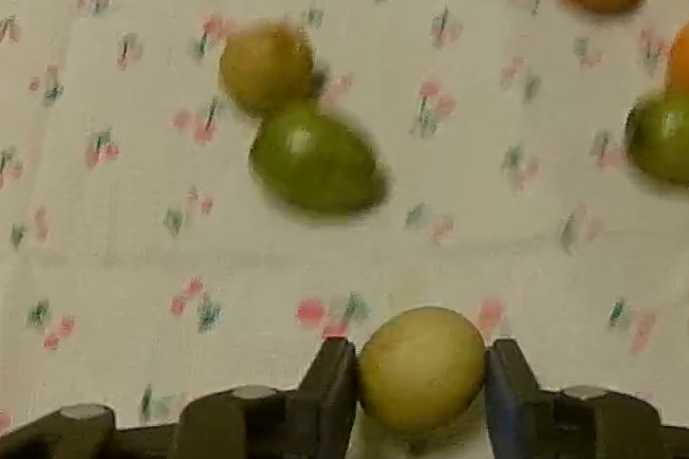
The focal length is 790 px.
> Could a parallel gripper set to 6 centimeters close around the dull yellow-green fruit @ <423, 361>? Write 1 for yes and 0 for no.
1
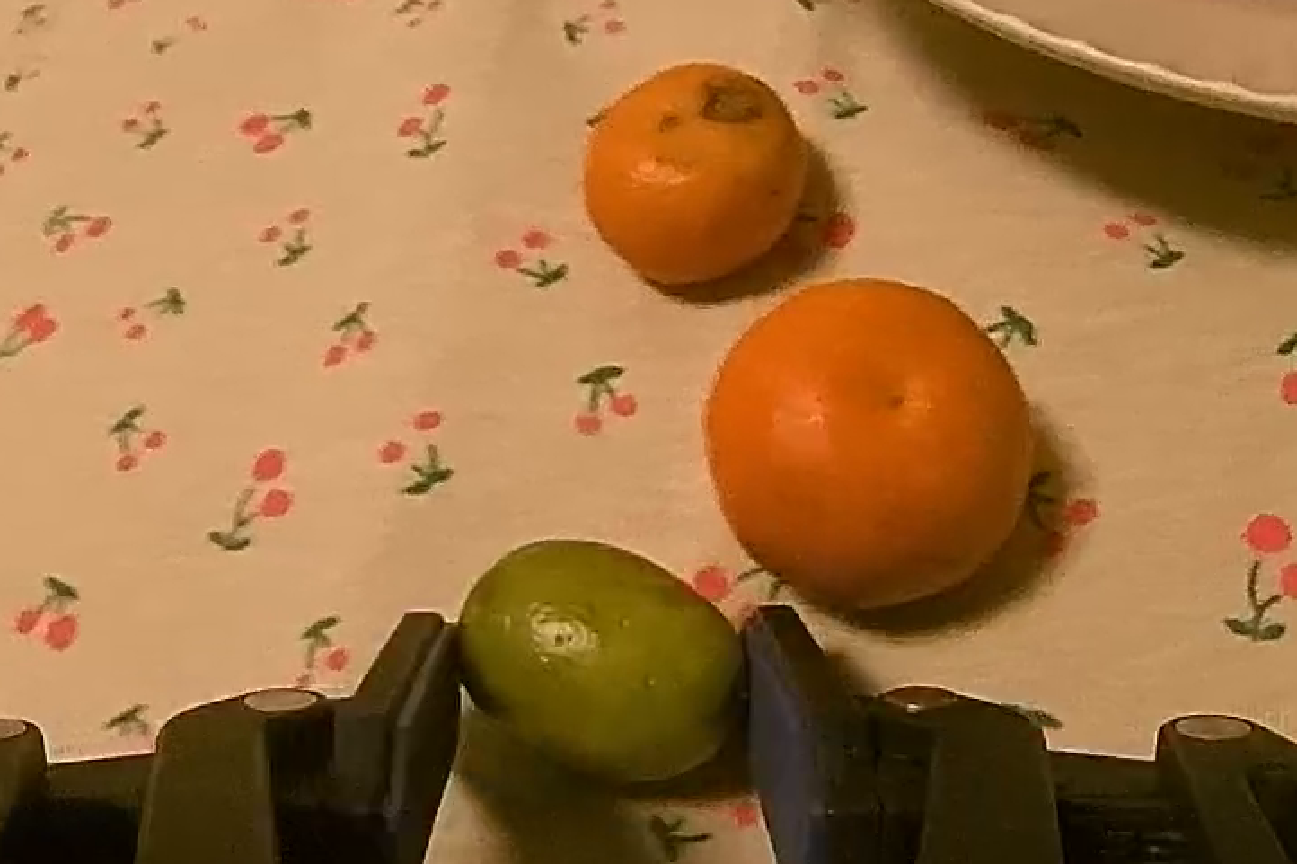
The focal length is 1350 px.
> Could a parallel gripper set to 8.7 centimeters close around the orange @ <872, 444>? Write 1 for yes and 0 for no.
1
